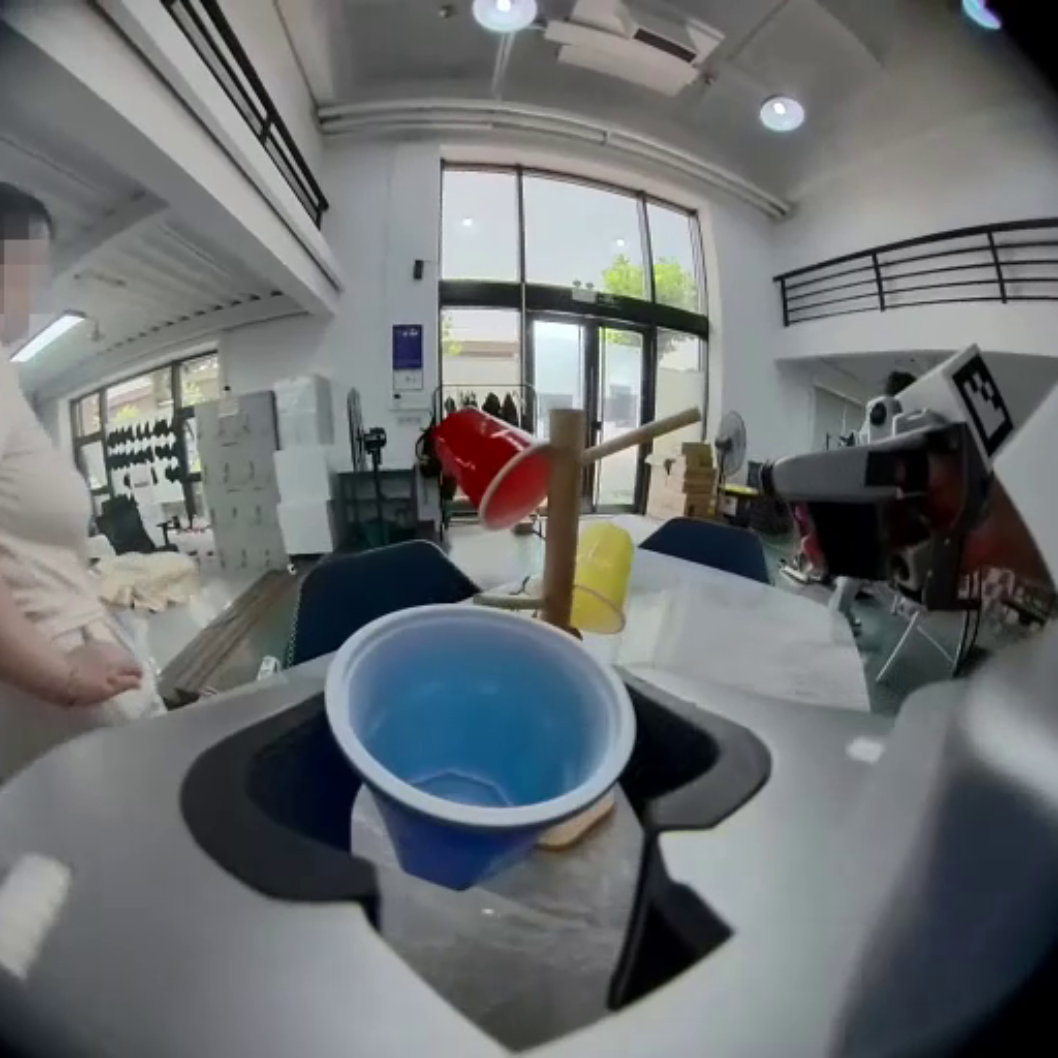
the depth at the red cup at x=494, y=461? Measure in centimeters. Its depth is about 19 centimeters.
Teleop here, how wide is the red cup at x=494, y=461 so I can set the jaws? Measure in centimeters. It measures about 6 centimeters.
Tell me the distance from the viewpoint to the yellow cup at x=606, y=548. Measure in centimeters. Close to 23 centimeters.
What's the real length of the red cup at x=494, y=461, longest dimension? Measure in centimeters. My estimate is 9 centimeters.
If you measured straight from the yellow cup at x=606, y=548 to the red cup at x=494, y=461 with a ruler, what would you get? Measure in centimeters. Around 11 centimeters.
